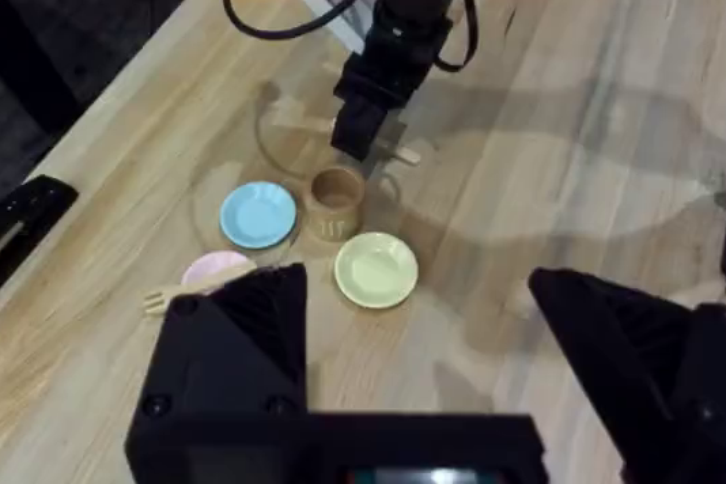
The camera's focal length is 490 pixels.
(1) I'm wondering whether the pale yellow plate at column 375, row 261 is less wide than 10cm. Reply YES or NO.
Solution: YES
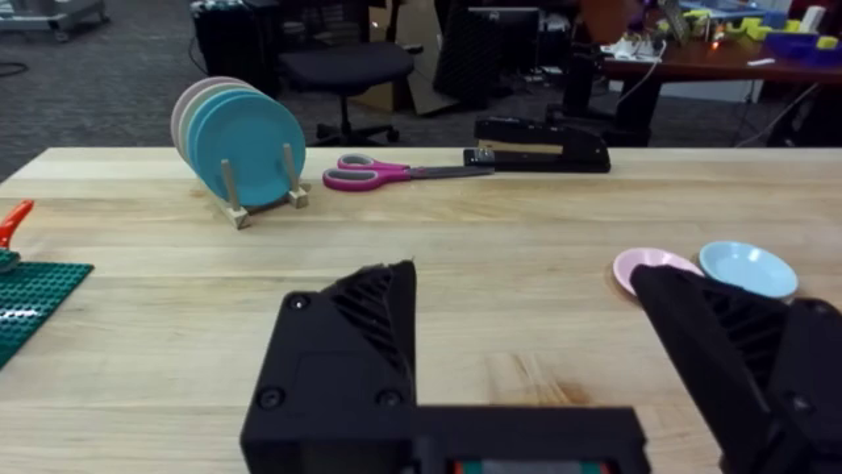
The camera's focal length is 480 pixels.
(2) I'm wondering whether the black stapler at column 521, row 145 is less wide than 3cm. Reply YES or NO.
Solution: NO
